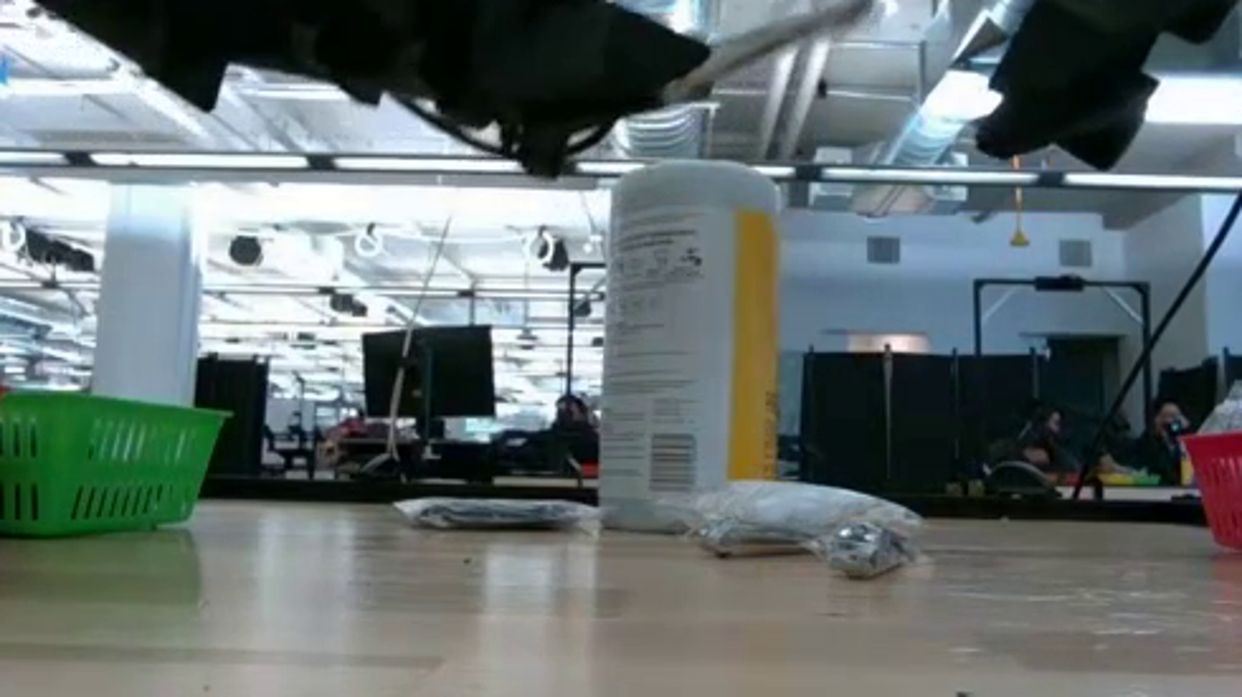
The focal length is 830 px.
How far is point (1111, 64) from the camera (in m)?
0.313
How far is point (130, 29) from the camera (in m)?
0.335
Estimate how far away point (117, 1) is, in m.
0.321
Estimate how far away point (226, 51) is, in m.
0.319
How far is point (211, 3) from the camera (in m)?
0.303
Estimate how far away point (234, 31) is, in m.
0.307
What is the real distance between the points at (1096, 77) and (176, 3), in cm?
34.4
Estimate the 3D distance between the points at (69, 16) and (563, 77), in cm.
20.6
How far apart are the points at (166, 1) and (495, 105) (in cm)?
12.4
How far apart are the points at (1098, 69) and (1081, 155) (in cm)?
7.0
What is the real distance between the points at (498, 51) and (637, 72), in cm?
4.8
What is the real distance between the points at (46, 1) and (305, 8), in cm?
10.9
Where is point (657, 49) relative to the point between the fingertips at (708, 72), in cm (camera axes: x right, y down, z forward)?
-1.8, -0.4, -1.0
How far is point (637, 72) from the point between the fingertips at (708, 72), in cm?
2.8
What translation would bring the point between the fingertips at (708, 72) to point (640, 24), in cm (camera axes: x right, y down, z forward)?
-2.4, -1.2, -1.1
